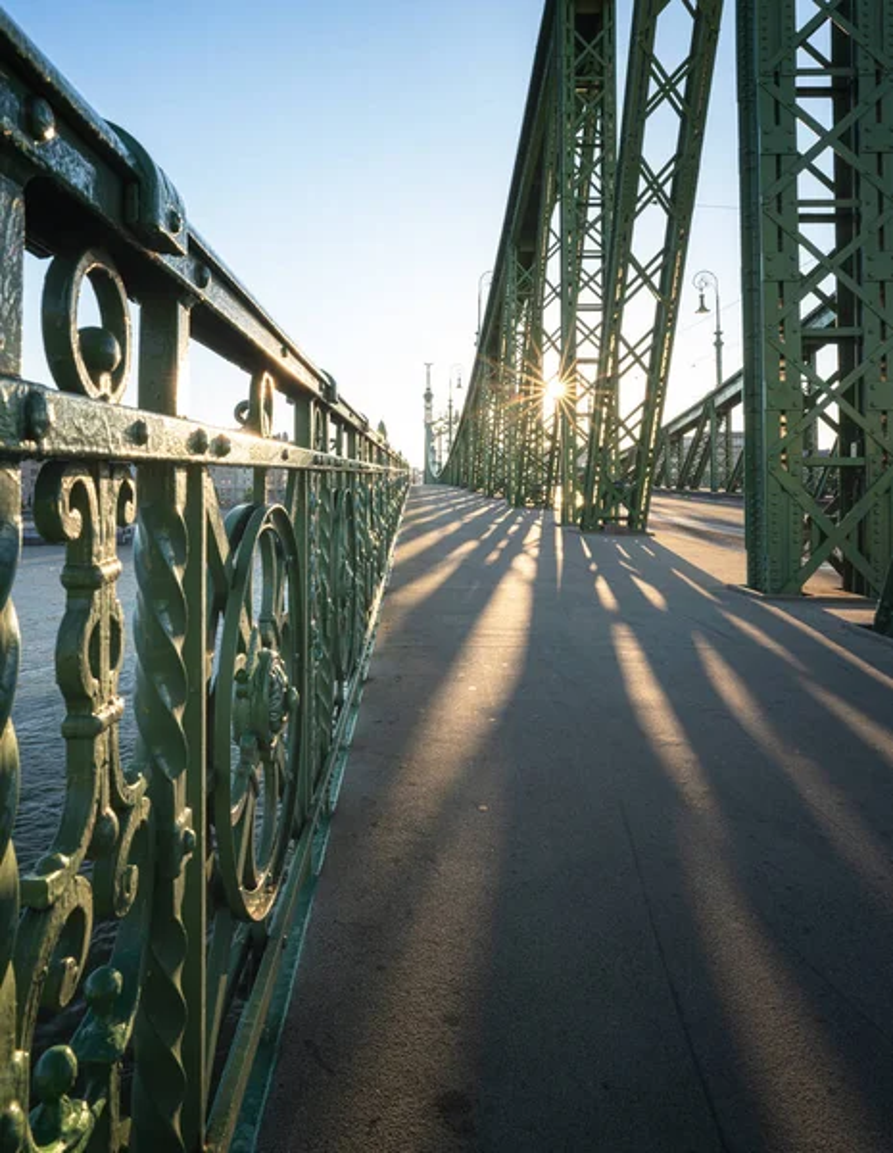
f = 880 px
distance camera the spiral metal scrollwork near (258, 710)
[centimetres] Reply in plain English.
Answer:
As far as I can tell, the spiral metal scrollwork near (258, 710) is 110.0 cm from the camera.
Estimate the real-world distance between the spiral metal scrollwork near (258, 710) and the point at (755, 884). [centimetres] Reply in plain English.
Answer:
Measured in 3D, the distance from the spiral metal scrollwork near (258, 710) to the point at (755, 884) is 71.4 cm.
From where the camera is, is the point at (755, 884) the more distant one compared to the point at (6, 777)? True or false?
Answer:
true
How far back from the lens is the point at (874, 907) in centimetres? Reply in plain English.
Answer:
Measured from the camera, the point at (874, 907) is 117.9 cm away.
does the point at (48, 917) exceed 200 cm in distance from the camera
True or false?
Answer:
false
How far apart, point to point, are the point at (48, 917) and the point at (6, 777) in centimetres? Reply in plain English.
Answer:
From the point at (48, 917) to the point at (6, 777) it is 16.3 cm.
